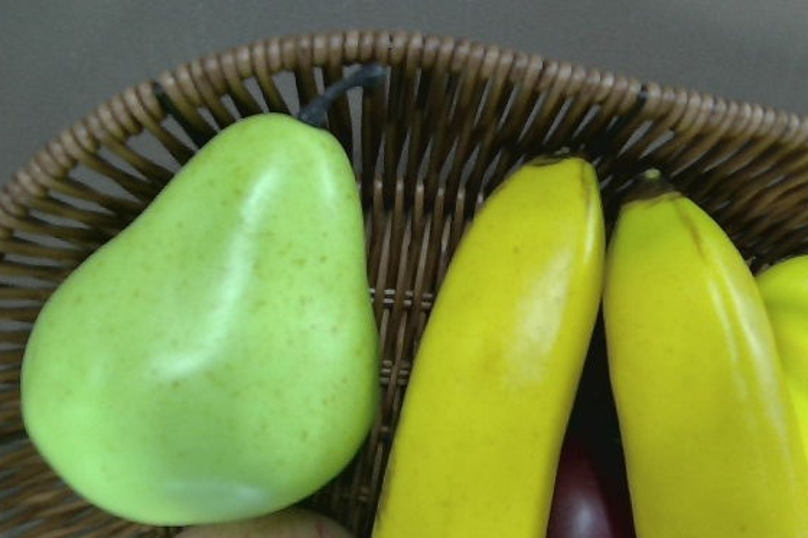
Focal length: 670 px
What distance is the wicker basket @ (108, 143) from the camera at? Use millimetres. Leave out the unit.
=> 142
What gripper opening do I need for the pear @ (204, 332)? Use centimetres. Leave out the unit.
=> 7.9
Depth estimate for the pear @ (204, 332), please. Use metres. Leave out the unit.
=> 0.126
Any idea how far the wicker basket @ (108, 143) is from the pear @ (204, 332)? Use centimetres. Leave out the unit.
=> 4.9
